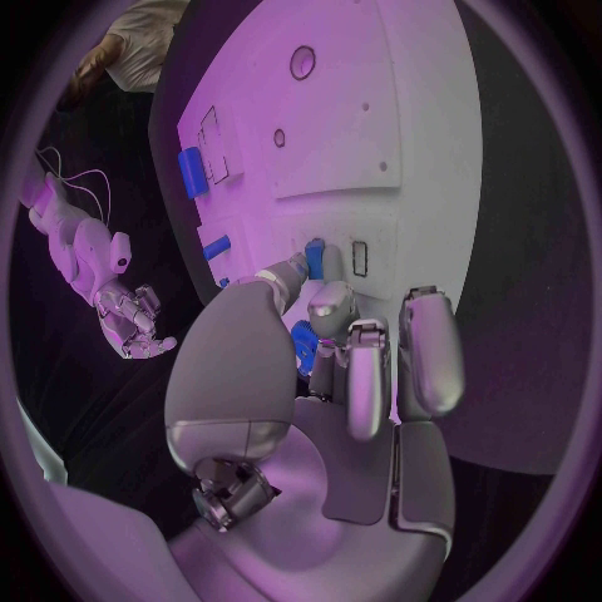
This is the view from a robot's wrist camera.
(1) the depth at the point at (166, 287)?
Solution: I'd estimate 89.9 centimeters.
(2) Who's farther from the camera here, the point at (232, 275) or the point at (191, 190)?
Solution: The more distant is the point at (232, 275).
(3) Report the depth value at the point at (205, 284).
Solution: 47.5 centimeters or so.
